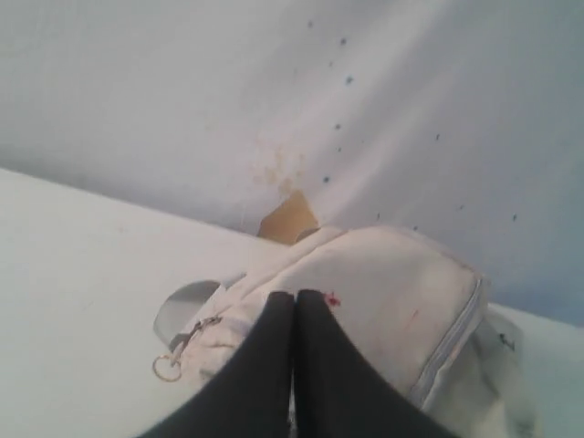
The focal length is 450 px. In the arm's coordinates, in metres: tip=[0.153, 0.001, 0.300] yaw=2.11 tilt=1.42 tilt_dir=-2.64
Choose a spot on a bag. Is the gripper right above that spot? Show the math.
Bag: pixel (383, 292)
Where the gripper would land: below the image
Gap right in the image ≈ 0.166 m
Gap up in the image ≈ 0.314 m
Image right, in the arm's axes = (cos(yaw), sin(yaw)) = (cos(2.11), sin(2.11)) = (-0.513, 0.858)
Image up, in the arm's axes = (-sin(yaw), cos(yaw)) = (-0.858, -0.513)
Move = gap right × image right + gap up × image up = 0.166 × (-0.513, 0.858) + 0.314 × (-0.858, -0.513) = (-0.355, -0.019) m
Goal = tip + move = (0.153, 0.001) + (-0.355, -0.019) = (-0.202, -0.018) m
Distance to move = √((-0.355)² + (-0.019)²) = 0.356 m
Lined up (within 0.02 m)? 0.356 ≥ 0.02, so no
